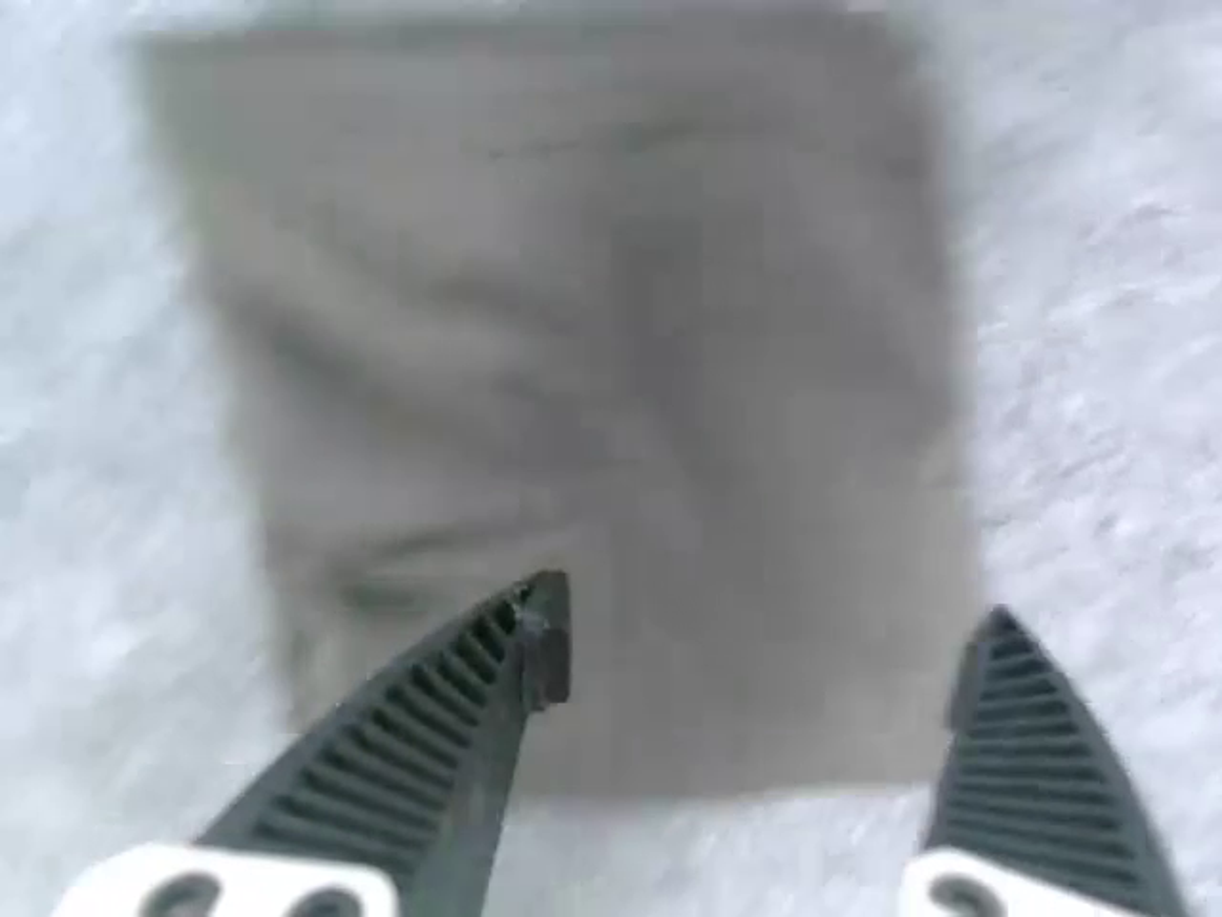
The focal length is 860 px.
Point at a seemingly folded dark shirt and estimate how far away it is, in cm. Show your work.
Position in the image: (573, 344)
Edge pixels: (235, 432), (958, 369)
Size in pixels = √((958 − 235)² + (432 − 369)²) = 726 px
Real size ≈ 16.2 cm
Depth = focal length × real size ÷ size in pixels = 860 × 16.2 ÷ 726 = 19.2 cm
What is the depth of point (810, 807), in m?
0.214
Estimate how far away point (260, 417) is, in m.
0.189
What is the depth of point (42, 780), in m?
0.201
